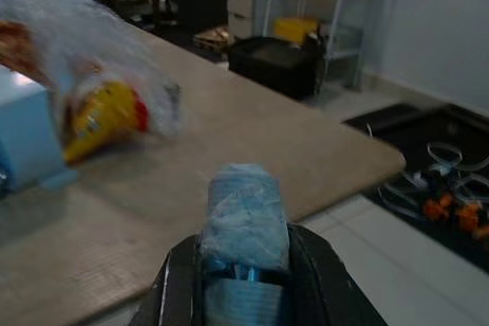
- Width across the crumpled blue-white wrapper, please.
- 0.7 in
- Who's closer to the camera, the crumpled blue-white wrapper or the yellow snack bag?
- the crumpled blue-white wrapper
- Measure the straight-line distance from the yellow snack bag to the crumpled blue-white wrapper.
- 11.4 in
